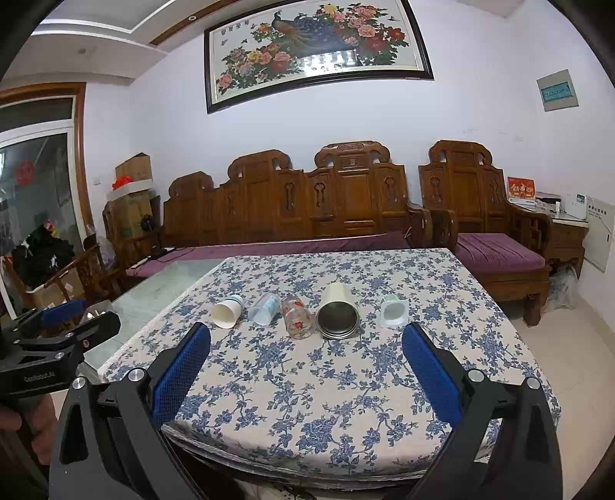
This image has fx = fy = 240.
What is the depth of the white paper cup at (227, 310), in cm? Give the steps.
Physical size ≈ 6.5 cm
Endpoints: (216, 303), (239, 317)
Size in the image = √((239 - 216)² + (317 - 303)²) = 27 px
Depth = focal length × physical size / size in the image = 240 × 6.5 / 27 = 57.8 cm
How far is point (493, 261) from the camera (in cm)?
86.1
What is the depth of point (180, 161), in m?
1.829
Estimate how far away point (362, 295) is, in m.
0.634
